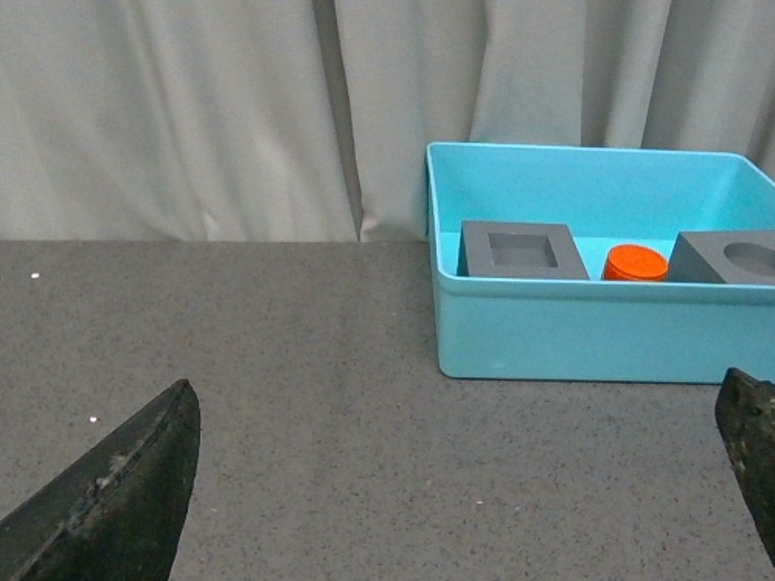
How far would the fingers have to move in a straight line to touch the box located at (559, 330)?
1: 36.2 cm
2: 5.5 cm
3: 10.3 cm
4: 19.3 cm
1
